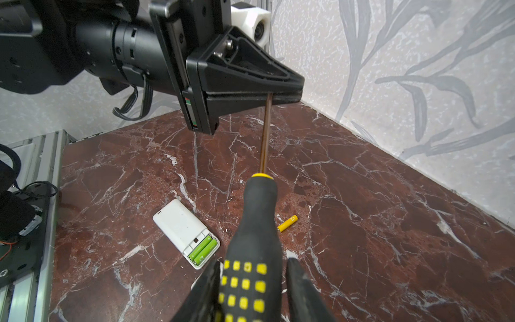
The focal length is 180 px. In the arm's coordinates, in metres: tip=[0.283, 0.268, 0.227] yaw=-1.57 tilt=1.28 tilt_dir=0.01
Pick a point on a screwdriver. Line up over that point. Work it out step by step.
Screwdriver: at (249, 295)
Spot straight below the gripper: (248, 266)
Error right in the picture ≈ 0.001 m
Error up in the picture ≈ -0.017 m
Picture right, in the arm's axes = (cos(yaw), sin(yaw)) = (cos(-1.57), sin(-1.57)) = (0.001, -1.000)
Picture up, in the arm's axes = (-sin(yaw), cos(yaw)) = (1.000, 0.001)
Move = error right × picture right + error up × picture up = 0.001 × (0.001, -1.000) + (-0.017) × (1.000, 0.001) = (-0.017, -0.001) m
Target = tip + move = (0.283, 0.268) + (-0.017, -0.001) = (0.266, 0.267) m
Length of the move = √((-0.017)² + (-0.001)²) = 0.017 m
Lined up before moving (within 0.02 m)? 0.017 < 0.02, so yes
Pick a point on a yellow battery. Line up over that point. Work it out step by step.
Yellow battery: at (292, 219)
Spot straight below the gripper: (248, 266)
Error right in the picture ≈ 0.078 m
Error up in the picture ≈ 0.144 m
Picture right, in the arm's axes = (cos(yaw), sin(yaw)) = (cos(-1.57), sin(-1.57)) = (0.001, -1.000)
Picture up, in the arm's axes = (-sin(yaw), cos(yaw)) = (1.000, 0.001)
Move = error right × picture right + error up × picture up = 0.078 × (0.001, -1.000) + 0.144 × (1.000, 0.001) = (0.144, -0.078) m
Target = tip + move = (0.283, 0.268) + (0.144, -0.078) = (0.427, 0.190) m
Length of the move = √(0.144² + (-0.078)²) = 0.164 m
Lined up before moving (within 0.02 m)? 0.164 ≥ 0.02, so no
